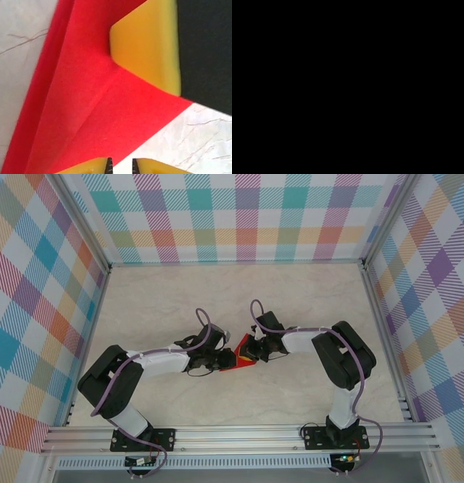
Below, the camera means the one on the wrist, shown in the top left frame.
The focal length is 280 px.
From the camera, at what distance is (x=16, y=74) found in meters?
0.100

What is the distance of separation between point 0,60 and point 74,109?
3.5 centimetres

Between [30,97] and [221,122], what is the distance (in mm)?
116

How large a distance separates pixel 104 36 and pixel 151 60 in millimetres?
32

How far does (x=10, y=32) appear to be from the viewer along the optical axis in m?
0.096

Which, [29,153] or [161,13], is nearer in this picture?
[161,13]

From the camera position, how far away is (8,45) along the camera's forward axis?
97 millimetres

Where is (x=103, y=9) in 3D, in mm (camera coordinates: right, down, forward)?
(-5, -32, 113)

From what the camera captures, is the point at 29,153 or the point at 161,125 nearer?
the point at 29,153

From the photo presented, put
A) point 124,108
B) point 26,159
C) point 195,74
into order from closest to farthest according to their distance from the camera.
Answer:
1. point 195,74
2. point 26,159
3. point 124,108

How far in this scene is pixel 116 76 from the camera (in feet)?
0.403

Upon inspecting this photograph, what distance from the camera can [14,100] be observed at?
3.99 inches

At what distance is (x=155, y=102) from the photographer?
0.450ft

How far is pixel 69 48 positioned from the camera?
10.9 centimetres

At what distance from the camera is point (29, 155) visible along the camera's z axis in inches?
4.25

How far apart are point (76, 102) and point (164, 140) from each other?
0.182 ft

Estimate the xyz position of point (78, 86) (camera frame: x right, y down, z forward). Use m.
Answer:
(-0.015, 0.000, 0.114)

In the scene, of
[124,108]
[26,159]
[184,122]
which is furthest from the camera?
[184,122]

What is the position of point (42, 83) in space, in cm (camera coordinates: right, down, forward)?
(-2.8, -0.1, 10.5)

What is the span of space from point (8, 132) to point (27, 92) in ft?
0.052

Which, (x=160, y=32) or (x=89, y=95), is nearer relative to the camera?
(x=160, y=32)

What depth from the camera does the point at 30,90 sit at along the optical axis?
104mm

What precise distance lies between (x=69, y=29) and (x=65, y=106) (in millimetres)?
31
